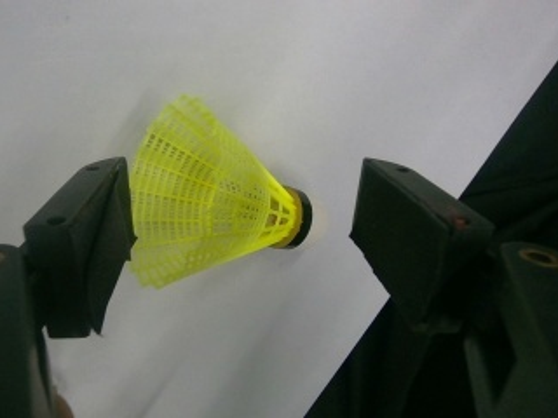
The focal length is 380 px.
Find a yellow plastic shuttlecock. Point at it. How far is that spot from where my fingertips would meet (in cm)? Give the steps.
Where the fingertips would meet: pixel (243, 192), depth ≈ 10.8 cm
Yellow plastic shuttlecock: pixel (215, 211), depth ≈ 15.6 cm
Forward = object depth − fingertip depth = 15.6 − 10.8 = 4.8 cm
Right of the fingertips ≈ -0.9 cm
Down from the fingertips ≈ 0.6 cm
Straight-line distance = √(forward² + right² + down²) = √(4.8² + (-0.9)² + 0.6²) = 4.9 cm
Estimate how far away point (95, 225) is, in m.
0.084
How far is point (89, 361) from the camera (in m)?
0.167
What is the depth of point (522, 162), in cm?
27.1
